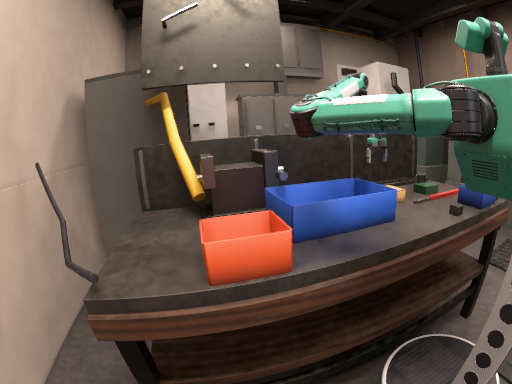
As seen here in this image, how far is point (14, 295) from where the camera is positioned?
82.5cm

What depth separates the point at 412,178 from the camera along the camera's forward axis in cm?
168.1

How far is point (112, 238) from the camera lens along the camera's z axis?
218.6 cm

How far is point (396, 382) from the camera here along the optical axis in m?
0.678

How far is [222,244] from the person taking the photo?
55.7cm

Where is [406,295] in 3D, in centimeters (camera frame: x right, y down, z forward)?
(74.3, 51.1, 100.3)

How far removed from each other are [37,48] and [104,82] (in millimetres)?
788

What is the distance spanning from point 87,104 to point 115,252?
6.136 ft

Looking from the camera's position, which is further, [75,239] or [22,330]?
[75,239]

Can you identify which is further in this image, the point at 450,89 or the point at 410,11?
the point at 410,11

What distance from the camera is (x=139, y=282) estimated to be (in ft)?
1.930

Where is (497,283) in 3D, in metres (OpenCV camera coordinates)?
(2.090, 0.792, 1.325)

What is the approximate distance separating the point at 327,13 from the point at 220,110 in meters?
3.168

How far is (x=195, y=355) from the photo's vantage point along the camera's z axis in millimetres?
790

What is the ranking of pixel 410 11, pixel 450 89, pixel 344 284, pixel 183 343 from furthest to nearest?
pixel 410 11 → pixel 183 343 → pixel 344 284 → pixel 450 89

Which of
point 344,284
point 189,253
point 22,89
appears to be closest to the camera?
point 344,284

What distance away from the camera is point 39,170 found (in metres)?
0.931

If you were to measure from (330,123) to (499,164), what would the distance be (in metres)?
0.450

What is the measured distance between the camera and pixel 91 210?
7.146 ft

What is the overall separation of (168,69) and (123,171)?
1.197 meters

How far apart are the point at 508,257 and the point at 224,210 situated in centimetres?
285.0

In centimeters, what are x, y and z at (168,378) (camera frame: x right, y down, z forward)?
(-30.8, 65.6, 66.8)

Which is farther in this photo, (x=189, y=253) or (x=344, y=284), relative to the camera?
(x=189, y=253)
